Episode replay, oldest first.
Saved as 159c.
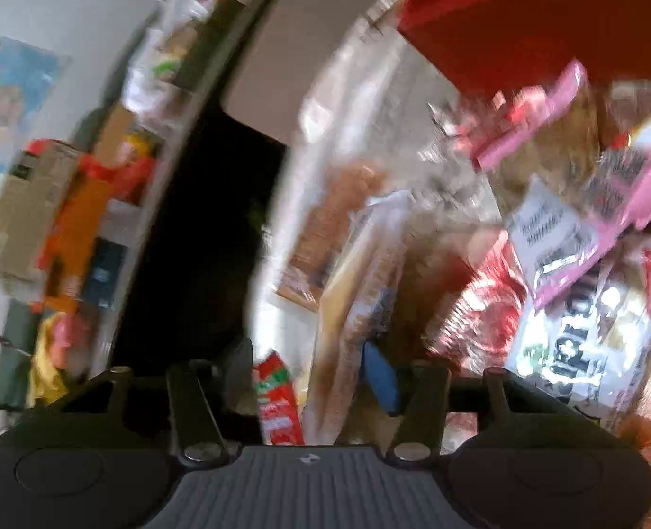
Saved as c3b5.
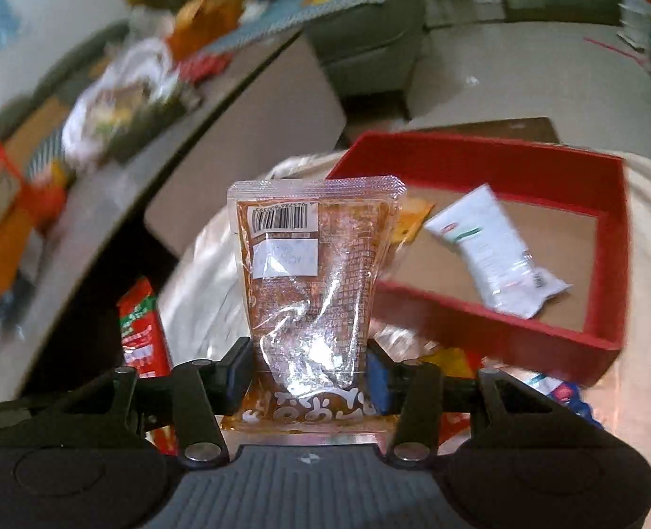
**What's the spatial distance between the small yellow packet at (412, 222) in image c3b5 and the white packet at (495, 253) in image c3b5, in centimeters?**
Around 10.5 cm.

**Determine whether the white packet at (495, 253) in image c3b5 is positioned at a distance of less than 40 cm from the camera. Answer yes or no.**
yes

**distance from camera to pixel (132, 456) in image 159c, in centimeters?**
Its depth is about 4.8 cm.

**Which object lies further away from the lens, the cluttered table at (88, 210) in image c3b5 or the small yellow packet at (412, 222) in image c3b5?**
The cluttered table lies farther out.

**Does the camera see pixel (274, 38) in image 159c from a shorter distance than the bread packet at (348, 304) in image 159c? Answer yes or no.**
no

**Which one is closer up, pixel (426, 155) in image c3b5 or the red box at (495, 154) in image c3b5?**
The red box at (495, 154) in image c3b5 is the nearer one.

